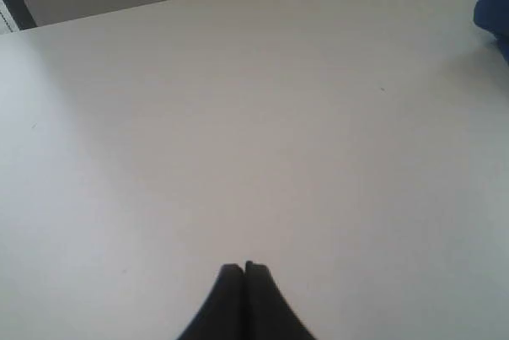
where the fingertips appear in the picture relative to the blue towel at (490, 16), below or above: below
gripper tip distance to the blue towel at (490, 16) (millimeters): 394
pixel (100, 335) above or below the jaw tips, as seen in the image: below
